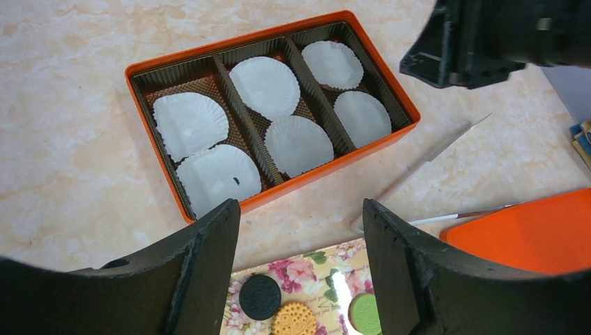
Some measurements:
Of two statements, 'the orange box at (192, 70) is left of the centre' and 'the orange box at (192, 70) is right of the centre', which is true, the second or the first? The first
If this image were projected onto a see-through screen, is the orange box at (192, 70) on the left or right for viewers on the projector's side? Left
